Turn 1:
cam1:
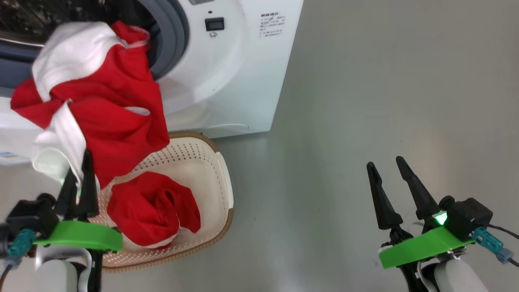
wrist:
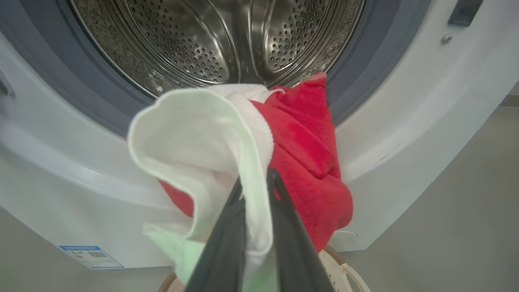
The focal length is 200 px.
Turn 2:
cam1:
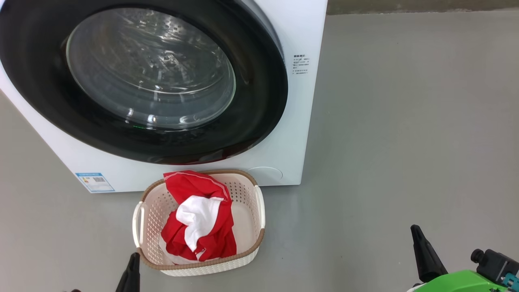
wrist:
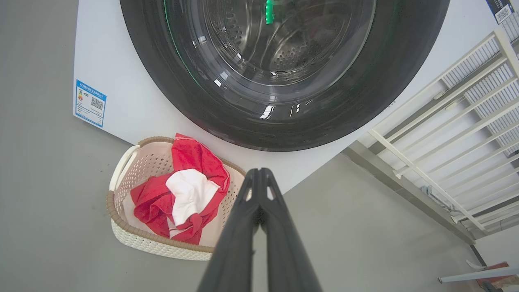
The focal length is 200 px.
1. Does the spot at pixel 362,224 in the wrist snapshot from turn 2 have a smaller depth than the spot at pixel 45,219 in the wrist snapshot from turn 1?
No
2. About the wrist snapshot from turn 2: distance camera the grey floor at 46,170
15 inches
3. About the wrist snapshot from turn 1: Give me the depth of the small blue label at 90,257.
13 inches
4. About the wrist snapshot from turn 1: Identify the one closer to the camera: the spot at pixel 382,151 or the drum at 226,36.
The spot at pixel 382,151
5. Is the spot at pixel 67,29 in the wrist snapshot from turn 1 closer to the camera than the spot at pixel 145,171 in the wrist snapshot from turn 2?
Yes
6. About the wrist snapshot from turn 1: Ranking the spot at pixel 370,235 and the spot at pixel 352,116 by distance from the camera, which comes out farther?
The spot at pixel 370,235
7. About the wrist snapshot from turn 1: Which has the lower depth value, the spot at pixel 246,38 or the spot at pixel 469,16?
The spot at pixel 469,16
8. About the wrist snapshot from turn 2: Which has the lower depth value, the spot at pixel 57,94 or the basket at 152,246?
The basket at 152,246
